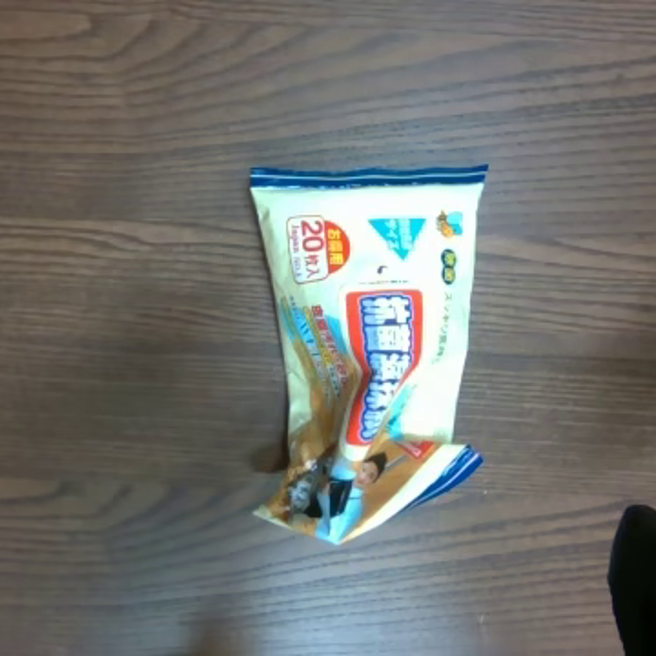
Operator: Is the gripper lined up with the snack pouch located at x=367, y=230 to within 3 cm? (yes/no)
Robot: no
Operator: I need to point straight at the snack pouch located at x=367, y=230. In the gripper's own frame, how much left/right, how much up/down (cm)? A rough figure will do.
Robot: right by 4 cm, down by 2 cm
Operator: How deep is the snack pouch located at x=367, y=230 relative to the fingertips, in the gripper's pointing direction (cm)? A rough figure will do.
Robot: 25 cm
